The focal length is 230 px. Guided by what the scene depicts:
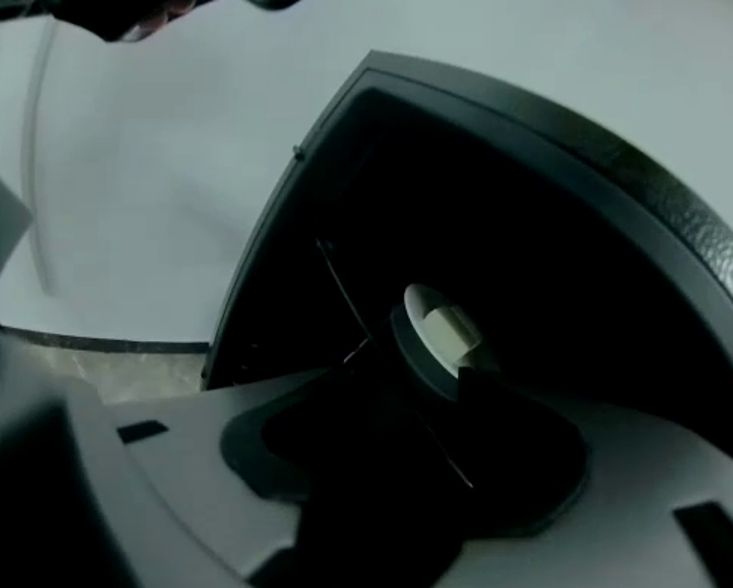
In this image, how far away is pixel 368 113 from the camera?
147 mm

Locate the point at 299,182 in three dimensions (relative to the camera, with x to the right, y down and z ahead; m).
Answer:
(-0.059, -0.091, 0.176)

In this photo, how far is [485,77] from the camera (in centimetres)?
7.3

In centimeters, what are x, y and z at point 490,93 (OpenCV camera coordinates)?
(5.7, -9.6, 7.3)

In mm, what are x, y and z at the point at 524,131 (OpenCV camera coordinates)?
(66, -69, 67)

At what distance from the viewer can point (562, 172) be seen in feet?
0.195

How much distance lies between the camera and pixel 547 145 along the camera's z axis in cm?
6.1

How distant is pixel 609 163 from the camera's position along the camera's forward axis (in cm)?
4.5

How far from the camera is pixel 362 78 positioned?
131mm

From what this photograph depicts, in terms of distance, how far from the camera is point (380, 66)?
12.0 centimetres

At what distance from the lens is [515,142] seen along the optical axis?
0.232 ft

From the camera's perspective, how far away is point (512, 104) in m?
0.067
